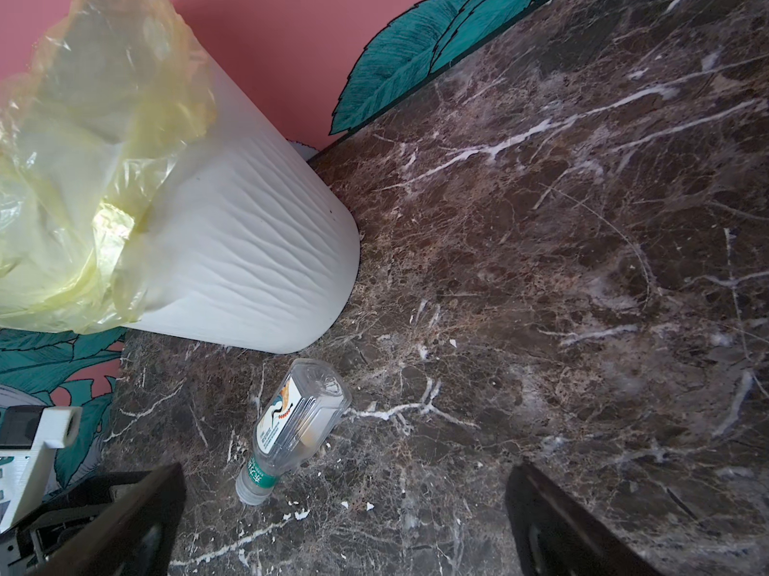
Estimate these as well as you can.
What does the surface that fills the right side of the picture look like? It is a dark brown marble-patterned surface with white veins.
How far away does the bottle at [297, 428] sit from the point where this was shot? 30.6cm.
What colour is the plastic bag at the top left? The plastic bag is a see-through pale yellow.
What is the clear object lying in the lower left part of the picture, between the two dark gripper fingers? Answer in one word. Bottle
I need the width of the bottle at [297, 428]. 6.5cm.
